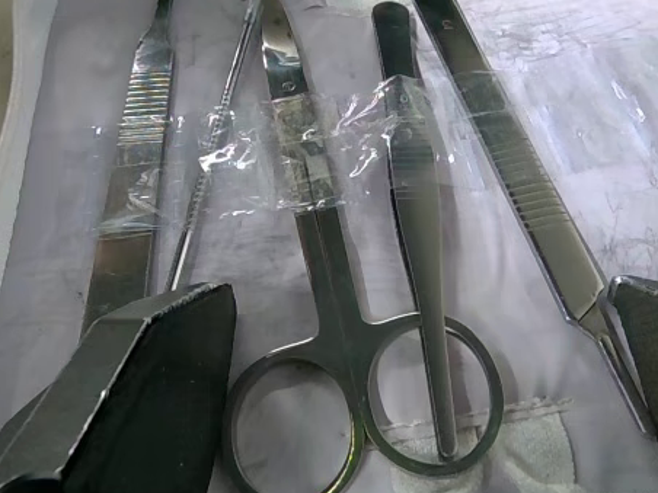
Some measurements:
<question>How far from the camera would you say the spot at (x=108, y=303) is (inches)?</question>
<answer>4.3 inches</answer>
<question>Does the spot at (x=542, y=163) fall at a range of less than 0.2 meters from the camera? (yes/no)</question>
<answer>Yes</answer>
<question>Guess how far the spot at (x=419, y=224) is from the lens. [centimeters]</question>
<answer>11.3 centimeters</answer>
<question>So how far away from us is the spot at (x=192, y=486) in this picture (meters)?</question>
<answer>0.080 meters</answer>
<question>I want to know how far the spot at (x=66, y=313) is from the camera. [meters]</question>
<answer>0.109 meters</answer>
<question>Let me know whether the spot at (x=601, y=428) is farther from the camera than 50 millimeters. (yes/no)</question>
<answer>Yes</answer>
